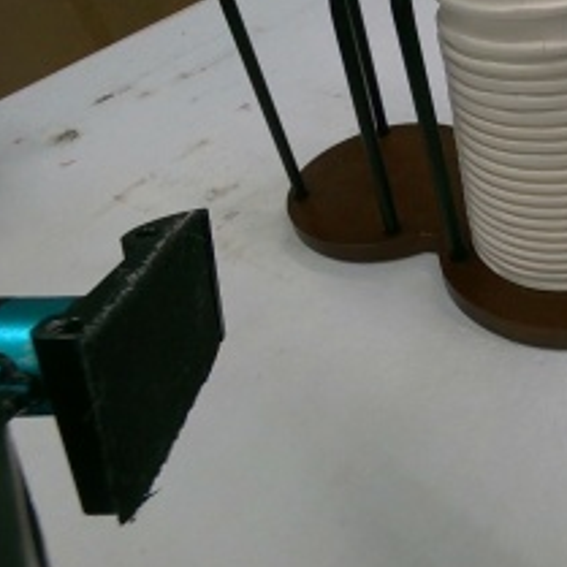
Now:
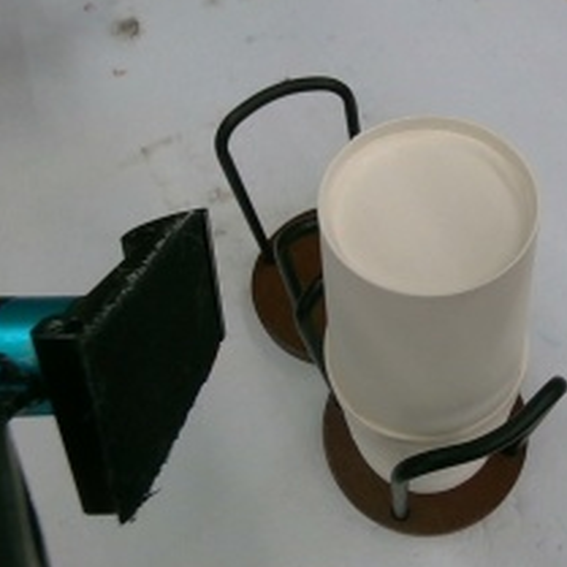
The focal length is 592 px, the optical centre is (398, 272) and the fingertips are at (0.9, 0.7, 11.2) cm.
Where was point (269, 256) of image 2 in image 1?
[301, 190]
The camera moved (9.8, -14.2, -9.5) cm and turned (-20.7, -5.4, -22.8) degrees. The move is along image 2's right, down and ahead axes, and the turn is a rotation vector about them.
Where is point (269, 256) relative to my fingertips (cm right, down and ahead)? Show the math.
Match in image 1: (301, 190)
Lens distortion: small
Without the rotation = (301, 190) rotated by (20.7, 5.4, 22.8) degrees = (438, -68)
Shift in y = -68 − 256 = -324 px
Pixels from centre = -68 − 272 = -340 px
Depth = (focal length × move down − pixels from centre × move ahead) ÷ shift = (592 × (-14.2) − (-340) × (-9.5)) ÷ (-324) = (-8406.4 − 3230) ÷ (-324) = -11636.4 ÷ (-324) = 35.9 cm
Right of the camera = (x − centre x) × depth ÷ focal length = (269 − 398) × 35.9 ÷ 592 = -7.8 cm
Down from the camera = (y − centre y) × depth ÷ focal length = (256 − 272) × 35.9 ÷ 592 = -1.0 cm
Offset = (right, down, depth) − fingertips = (-7.8, -1.0, 35.9) − (0.9, 0.7, 11.2) = (-8.7, -1.7, 24.7) cm
Would closing now pinch that exact spot? no
